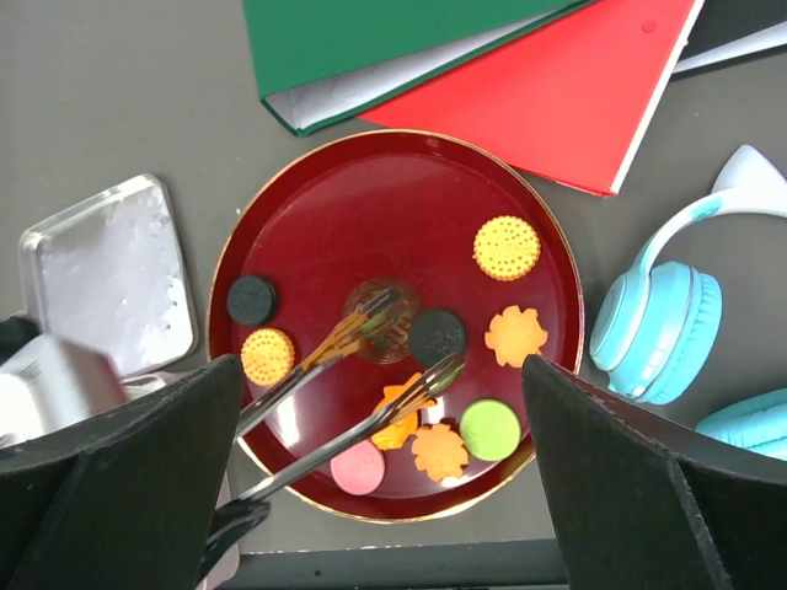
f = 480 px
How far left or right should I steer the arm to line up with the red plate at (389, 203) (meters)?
0.001 right
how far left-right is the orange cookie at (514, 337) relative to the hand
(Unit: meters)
0.091 right
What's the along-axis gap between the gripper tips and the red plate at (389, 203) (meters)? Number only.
0.237
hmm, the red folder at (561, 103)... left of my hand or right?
right
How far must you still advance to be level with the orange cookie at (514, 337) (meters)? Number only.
0.121
